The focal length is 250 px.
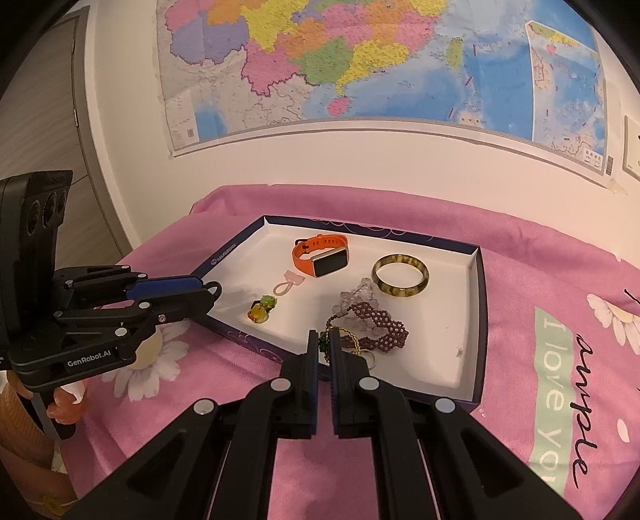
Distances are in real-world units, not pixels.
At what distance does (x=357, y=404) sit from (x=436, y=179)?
1.072 ft

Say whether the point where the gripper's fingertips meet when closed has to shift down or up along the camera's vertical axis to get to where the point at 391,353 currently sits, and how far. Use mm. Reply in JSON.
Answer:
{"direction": "down", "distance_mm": 27}

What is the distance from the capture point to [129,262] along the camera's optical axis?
375 mm

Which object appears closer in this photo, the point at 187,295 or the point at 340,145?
the point at 187,295

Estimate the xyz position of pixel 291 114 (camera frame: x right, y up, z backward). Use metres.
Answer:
(-0.048, 0.268, -0.338)

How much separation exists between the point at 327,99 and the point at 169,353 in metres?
0.392

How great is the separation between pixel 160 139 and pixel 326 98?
0.548 m

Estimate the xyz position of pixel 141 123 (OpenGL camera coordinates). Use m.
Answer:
(-0.585, 0.502, -0.519)

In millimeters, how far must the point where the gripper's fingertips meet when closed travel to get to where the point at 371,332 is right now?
83

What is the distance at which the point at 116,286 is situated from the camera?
13.5 centimetres

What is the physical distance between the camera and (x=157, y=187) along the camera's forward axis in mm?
675

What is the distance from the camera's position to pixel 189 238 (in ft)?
1.337

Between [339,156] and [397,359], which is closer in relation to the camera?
[397,359]

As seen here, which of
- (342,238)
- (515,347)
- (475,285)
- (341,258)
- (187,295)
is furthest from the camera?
(342,238)

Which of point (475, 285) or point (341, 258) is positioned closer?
point (475, 285)

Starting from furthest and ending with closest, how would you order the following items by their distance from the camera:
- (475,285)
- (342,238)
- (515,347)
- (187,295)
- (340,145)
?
1. (340,145)
2. (342,238)
3. (475,285)
4. (515,347)
5. (187,295)

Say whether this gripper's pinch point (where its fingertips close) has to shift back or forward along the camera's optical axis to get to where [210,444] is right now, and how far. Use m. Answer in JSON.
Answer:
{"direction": "back", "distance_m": 0.075}

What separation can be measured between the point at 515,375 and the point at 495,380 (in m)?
0.022

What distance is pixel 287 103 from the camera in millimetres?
327

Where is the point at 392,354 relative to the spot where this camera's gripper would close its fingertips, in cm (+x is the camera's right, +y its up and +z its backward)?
(5.7, -2.7, -5.9)

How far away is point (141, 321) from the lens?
10.9cm

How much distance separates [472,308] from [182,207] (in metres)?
0.781

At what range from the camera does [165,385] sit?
180 mm

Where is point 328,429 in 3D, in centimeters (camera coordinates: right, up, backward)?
(0.5, -10.6, -14.7)

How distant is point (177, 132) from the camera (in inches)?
18.79

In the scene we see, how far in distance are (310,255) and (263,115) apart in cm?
28.0

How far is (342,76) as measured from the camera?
26.3cm
